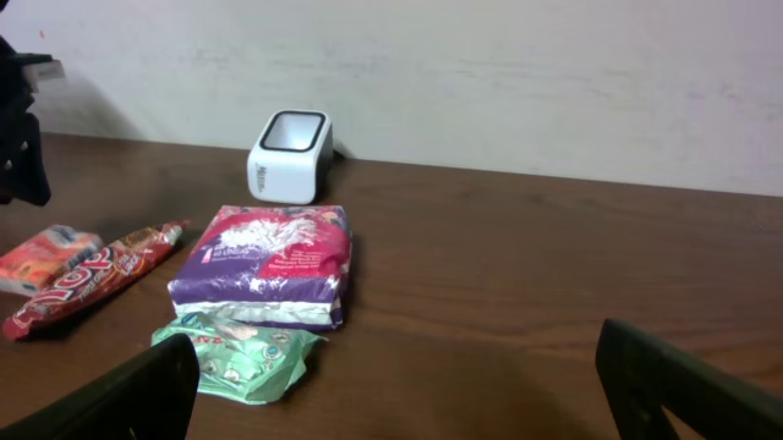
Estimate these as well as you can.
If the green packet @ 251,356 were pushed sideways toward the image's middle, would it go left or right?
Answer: right
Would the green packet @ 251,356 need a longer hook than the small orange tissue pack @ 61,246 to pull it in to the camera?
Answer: no
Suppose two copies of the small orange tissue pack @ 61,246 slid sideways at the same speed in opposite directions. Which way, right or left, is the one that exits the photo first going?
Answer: left
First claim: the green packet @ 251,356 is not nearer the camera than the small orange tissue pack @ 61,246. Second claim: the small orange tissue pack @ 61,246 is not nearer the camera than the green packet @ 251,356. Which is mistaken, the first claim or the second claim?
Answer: the first claim
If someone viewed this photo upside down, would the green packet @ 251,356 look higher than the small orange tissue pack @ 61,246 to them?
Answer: yes
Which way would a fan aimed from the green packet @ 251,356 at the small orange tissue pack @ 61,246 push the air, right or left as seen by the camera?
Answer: left
